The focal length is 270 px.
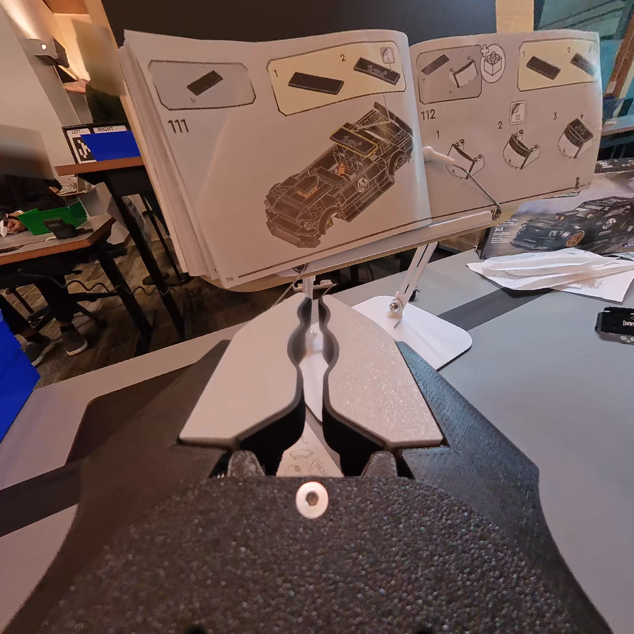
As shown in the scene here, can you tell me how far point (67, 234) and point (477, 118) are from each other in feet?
5.249

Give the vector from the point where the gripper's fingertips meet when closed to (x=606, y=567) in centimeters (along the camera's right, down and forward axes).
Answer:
(17.3, 15.9, 1.5)

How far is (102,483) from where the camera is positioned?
54 mm

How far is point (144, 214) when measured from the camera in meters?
3.751

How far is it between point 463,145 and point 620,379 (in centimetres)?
27.6

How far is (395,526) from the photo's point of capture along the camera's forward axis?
0.046m

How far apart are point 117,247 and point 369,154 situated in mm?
4310

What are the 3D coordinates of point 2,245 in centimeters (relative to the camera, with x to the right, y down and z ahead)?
(-145.8, -33.1, 123.3)

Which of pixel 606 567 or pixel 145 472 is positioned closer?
pixel 145 472

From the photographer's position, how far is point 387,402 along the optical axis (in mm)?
73

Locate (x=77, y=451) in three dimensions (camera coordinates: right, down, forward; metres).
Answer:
(-0.240, 0.135, 0.266)

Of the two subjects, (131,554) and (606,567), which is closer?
(131,554)

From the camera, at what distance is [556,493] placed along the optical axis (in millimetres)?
192

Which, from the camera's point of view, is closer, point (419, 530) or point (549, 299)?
point (419, 530)

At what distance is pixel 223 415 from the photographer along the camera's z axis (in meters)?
0.068

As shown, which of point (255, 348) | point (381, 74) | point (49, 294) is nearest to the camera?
point (255, 348)

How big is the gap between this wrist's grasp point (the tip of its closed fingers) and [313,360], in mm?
199

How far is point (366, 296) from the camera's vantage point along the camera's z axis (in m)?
0.457

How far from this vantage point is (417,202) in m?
0.198

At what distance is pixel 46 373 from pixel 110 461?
214.0 cm

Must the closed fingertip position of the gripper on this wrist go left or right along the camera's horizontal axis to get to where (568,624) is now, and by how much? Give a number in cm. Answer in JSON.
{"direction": "right", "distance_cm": 3.7}

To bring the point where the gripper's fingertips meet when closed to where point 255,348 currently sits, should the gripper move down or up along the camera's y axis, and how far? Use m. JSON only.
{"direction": "down", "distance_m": 0.020}

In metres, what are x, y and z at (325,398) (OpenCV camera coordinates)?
(0.002, 0.023, 0.074)

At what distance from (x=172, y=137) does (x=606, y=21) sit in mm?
7102

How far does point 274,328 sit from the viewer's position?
0.100 metres

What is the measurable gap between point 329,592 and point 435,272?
1.746 ft

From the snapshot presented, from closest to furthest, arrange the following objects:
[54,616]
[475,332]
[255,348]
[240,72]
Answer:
[54,616], [255,348], [240,72], [475,332]
